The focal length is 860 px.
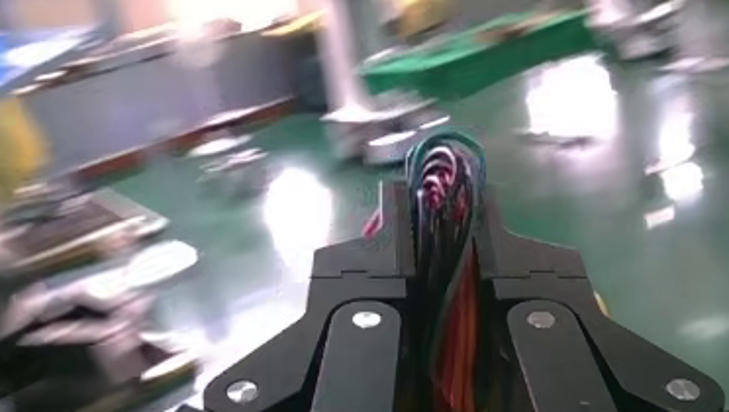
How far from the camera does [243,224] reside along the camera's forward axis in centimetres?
381.0

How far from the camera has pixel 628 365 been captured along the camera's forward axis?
0.348 ft

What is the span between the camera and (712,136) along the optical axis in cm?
347.1

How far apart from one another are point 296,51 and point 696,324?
3.221 meters

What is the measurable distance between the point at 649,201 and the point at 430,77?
0.929 meters

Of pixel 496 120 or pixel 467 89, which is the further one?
pixel 496 120

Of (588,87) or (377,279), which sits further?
(588,87)

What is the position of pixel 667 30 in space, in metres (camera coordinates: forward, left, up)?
(4.865, -1.743, 1.011)

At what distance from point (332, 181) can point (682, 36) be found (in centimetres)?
232.1

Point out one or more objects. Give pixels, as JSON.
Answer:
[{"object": "wires", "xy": [437, 383]}]

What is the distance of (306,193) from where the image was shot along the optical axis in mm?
3960

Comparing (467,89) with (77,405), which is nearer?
(77,405)

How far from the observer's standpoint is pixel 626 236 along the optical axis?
286.8 cm

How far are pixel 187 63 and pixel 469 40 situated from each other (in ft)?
6.241

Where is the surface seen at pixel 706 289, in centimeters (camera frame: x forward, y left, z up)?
(242.3, -97.9, -23.8)

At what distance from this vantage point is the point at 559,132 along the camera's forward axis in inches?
158.94

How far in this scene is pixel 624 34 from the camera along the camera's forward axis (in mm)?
4908

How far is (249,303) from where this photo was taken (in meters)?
3.033
